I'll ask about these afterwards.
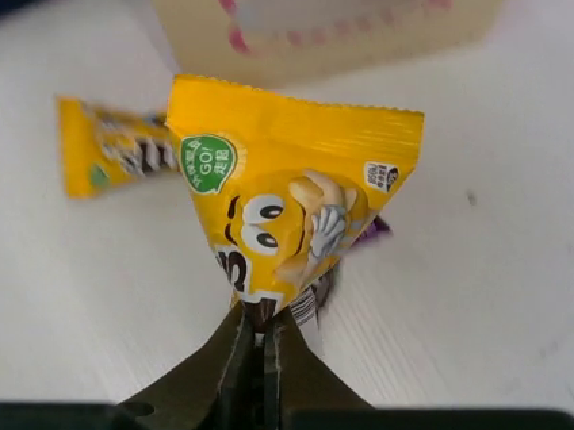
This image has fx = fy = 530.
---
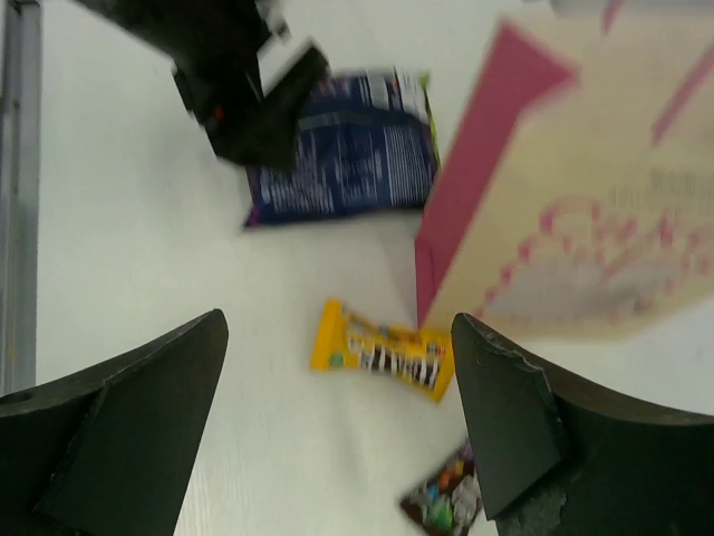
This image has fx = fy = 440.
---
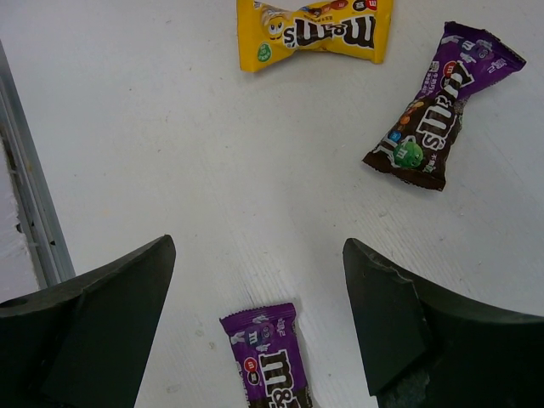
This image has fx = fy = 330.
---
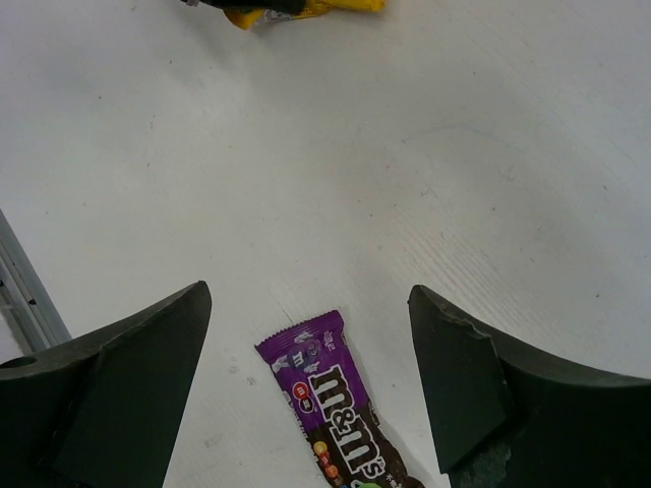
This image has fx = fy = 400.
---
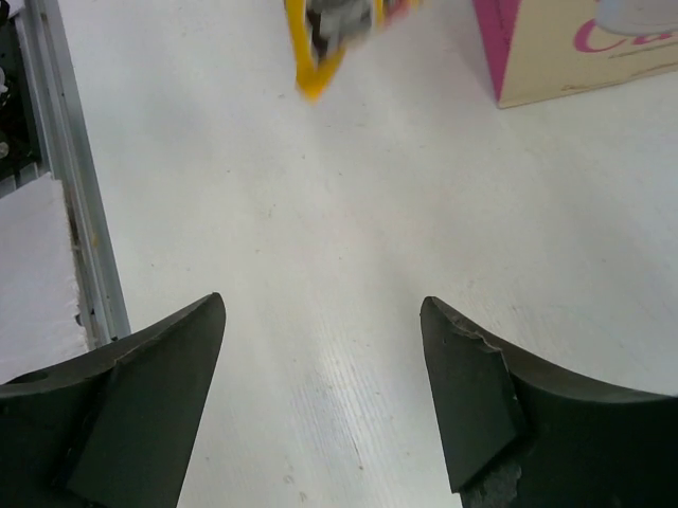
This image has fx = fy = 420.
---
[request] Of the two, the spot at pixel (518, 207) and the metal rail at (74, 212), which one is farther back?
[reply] That's the metal rail at (74, 212).
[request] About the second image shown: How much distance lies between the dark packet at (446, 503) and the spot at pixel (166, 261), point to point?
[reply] 13.8 inches
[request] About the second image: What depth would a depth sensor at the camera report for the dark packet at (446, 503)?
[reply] 14.1 inches.
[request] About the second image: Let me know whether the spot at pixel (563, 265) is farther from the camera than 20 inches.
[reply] No
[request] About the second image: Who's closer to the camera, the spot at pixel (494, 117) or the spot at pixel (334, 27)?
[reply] It's the spot at pixel (494, 117).
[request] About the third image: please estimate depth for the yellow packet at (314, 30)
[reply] That's 10.9 inches.
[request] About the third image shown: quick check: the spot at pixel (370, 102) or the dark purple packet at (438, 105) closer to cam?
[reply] I'd say the dark purple packet at (438, 105).
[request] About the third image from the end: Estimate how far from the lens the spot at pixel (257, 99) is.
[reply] I'd estimate 12.3 inches.
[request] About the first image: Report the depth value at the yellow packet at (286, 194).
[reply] That's 4.8 inches.
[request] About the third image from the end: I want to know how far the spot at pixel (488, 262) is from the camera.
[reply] 9.5 inches.
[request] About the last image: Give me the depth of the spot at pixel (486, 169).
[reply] Estimated at 12.4 inches.
